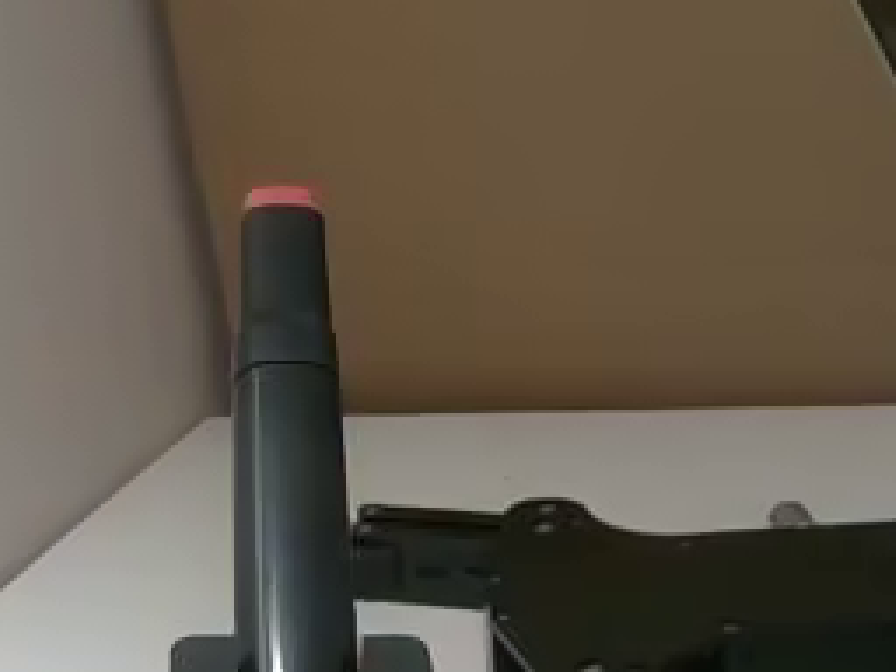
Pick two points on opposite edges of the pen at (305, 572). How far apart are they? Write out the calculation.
Real span ≈ 1.5 cm
Edge pixels: (234, 575), (350, 571)
Span in the image = √((350 − 234)² + (575 − 571)²) = 116 px
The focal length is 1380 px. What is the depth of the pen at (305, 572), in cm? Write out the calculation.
Depth = focal length × real span / span in the image = 1380 × 1.5 / 116 = 17.8 cm
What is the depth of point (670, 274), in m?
0.724
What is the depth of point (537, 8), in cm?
69.6
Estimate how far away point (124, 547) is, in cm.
67.6
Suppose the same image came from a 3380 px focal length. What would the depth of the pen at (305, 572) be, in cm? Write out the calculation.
Depth = focal length × real span / span in the image = 3380 × 1.5 / 116 = 43.7 cm
